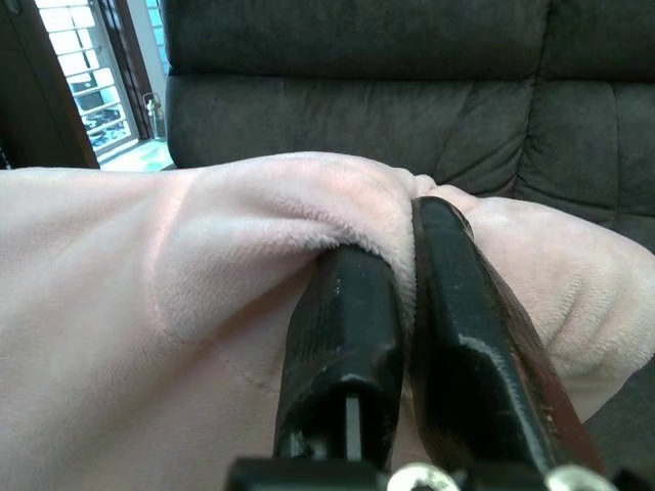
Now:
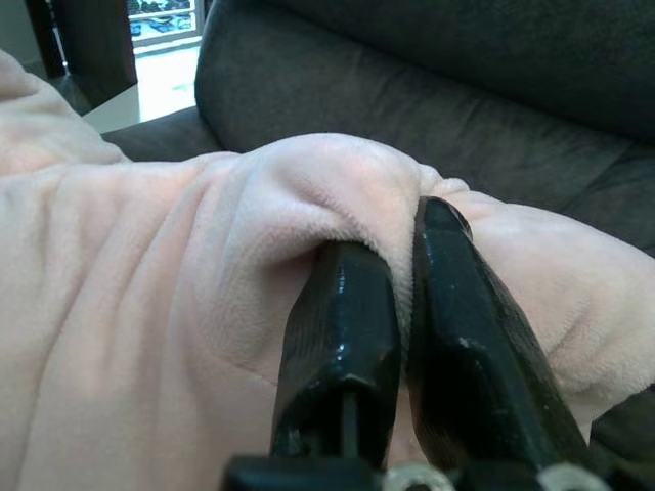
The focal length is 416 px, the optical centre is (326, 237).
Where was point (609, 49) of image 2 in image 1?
[432, 30]
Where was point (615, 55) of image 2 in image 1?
[437, 32]
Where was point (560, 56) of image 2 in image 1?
[407, 42]
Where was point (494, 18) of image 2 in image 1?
[360, 32]
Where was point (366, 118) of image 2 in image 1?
[301, 122]
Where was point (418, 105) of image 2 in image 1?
[333, 102]
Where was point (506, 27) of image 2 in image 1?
[369, 35]
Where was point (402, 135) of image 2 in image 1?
[329, 125]
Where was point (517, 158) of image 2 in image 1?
[407, 113]
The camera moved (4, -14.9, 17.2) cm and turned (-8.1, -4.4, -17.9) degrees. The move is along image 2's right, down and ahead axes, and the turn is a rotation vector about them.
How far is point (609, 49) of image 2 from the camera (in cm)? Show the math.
Same point in image 1: (432, 30)
Lens distortion: small
With the camera's turn undone = (432, 30) rotated by (8.1, 4.4, 17.9) degrees = (552, -2)
Disparity in x = 552 - 609 = -57 px
Pixels from centre = 552 - 326 = 226 px
Depth = (focal length * move right - pixels from centre * move ahead) / disparity = (416 * 4 - 226 * 17.2) / (-57) = (1664 - 3887.2) / (-57) = -2223.2 / (-57) = 39.0 cm
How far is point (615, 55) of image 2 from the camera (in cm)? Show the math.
Same point in image 1: (437, 32)
Lens distortion: small
With the camera's turn undone = (437, 32) rotated by (8.1, 4.4, 17.9) degrees = (557, 2)
Disparity in x = 557 - 615 = -58 px
Pixels from centre = 557 - 326 = 231 px
Depth = (focal length * move right - pixels from centre * move ahead) / disparity = (416 * 4 - 231 * 17.2) / (-58) = (1664 - 3973.2) / (-58) = -2309.2 / (-58) = 39.8 cm
